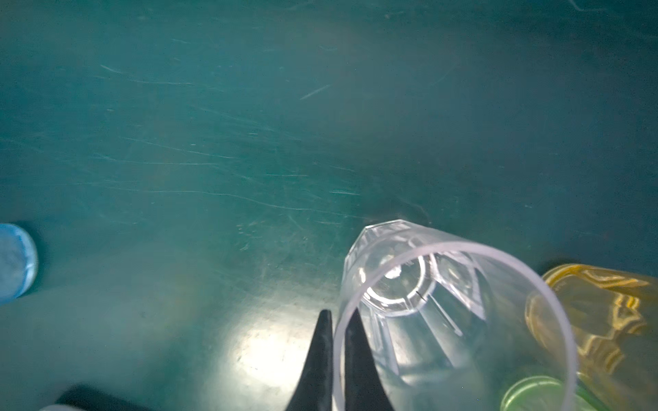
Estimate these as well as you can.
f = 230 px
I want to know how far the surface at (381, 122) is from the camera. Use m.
0.168

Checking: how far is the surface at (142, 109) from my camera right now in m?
0.192

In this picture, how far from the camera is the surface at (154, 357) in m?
0.190

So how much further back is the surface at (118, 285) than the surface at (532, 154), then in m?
0.039

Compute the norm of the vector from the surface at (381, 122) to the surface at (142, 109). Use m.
0.196

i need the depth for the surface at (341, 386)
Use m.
0.076

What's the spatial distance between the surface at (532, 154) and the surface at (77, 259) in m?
0.365

